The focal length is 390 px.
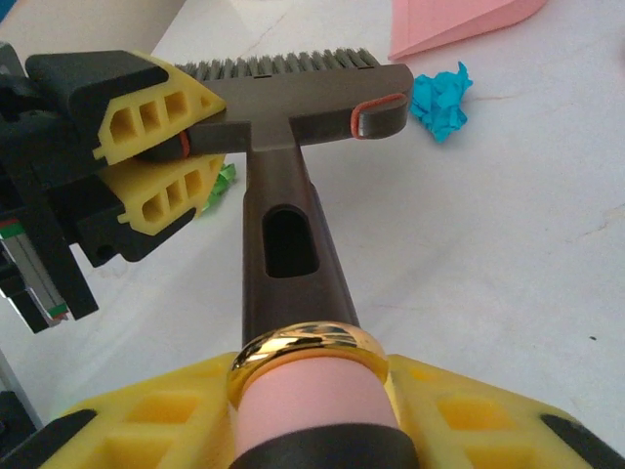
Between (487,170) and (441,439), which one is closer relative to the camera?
(441,439)

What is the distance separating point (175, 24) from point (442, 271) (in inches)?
19.51

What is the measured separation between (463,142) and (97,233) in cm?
23.7

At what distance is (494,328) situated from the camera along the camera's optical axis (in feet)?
0.722

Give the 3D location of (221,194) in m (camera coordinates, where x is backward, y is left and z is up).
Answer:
(-0.359, 0.083, 0.037)

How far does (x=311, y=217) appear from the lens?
0.097 metres

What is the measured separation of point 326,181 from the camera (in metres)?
0.311

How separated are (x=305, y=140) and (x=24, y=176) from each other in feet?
0.319

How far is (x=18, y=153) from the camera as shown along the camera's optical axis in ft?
0.342

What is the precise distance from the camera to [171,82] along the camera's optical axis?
135mm

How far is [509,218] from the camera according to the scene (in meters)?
0.238

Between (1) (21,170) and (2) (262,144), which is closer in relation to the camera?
(1) (21,170)

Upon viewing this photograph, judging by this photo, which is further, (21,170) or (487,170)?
(487,170)

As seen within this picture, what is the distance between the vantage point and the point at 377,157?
0.976ft

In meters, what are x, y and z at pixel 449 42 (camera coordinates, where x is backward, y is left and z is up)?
(-0.301, -0.110, 0.152)

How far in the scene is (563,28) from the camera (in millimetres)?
267

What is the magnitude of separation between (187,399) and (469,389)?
0.053 m

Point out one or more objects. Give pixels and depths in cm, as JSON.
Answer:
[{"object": "cyan scrap", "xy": [439, 98], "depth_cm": 26.6}, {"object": "dark brush", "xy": [293, 117], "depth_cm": 15.4}]
